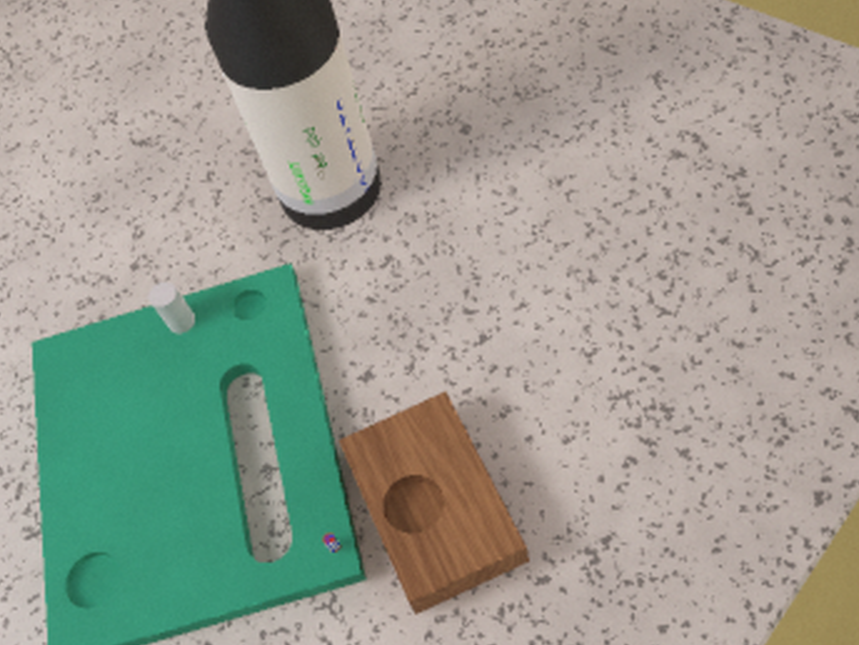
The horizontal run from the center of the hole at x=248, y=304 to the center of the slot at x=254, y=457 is 9.1 cm.
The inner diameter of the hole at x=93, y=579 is 2.7 cm.
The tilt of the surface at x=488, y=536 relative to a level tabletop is 0 deg.
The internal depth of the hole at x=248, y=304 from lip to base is 0.5 cm.
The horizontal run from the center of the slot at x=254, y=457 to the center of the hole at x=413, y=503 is 8.7 cm.
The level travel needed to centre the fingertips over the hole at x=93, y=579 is 22.5 cm.
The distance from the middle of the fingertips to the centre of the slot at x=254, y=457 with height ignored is 20.9 cm.
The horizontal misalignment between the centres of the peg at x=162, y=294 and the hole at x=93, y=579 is 14.4 cm.
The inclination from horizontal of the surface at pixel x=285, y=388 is 0 deg.
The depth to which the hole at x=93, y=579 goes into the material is 0.5 cm.
